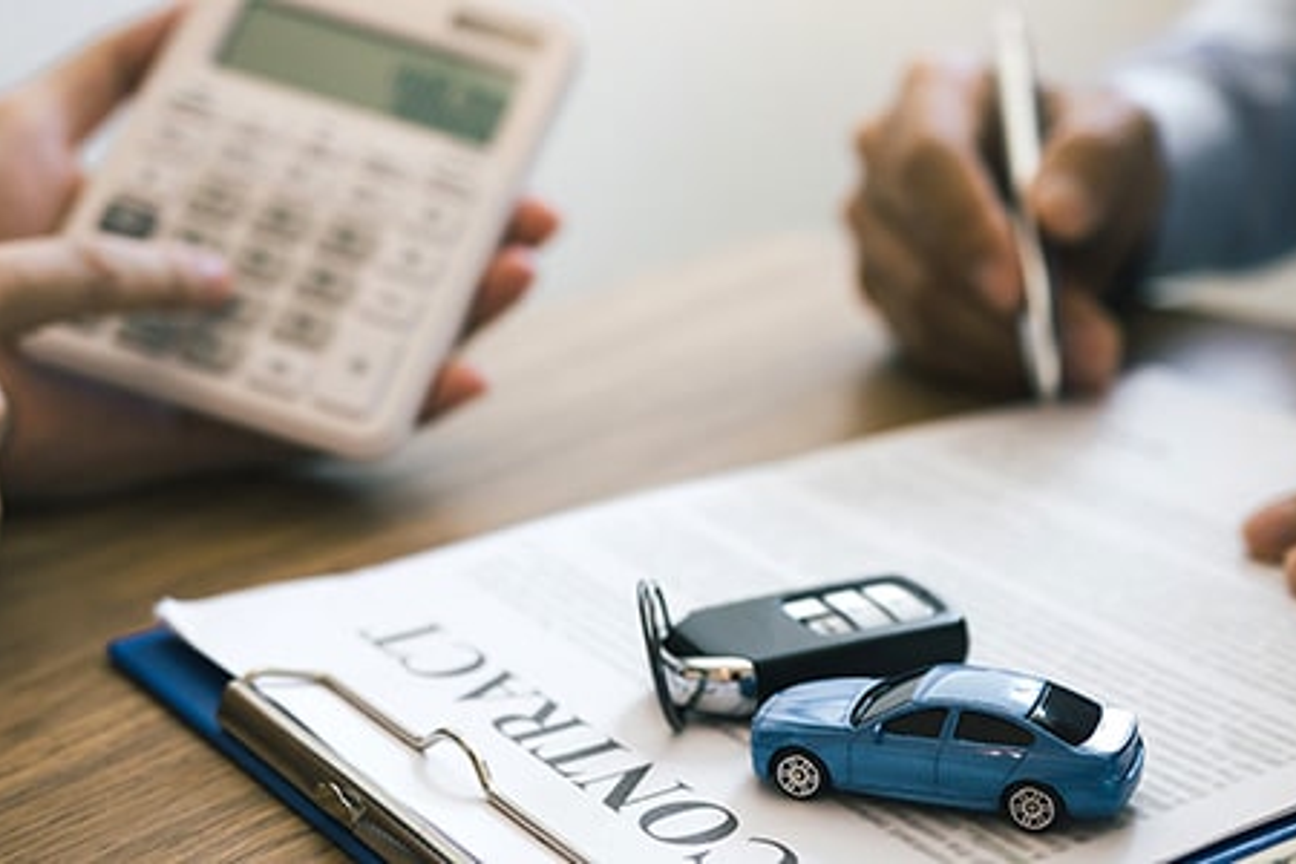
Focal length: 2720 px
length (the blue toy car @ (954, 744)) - 7.7 centimetres
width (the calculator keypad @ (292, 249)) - 9.0 centimetres
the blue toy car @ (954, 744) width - 2.8 centimetres
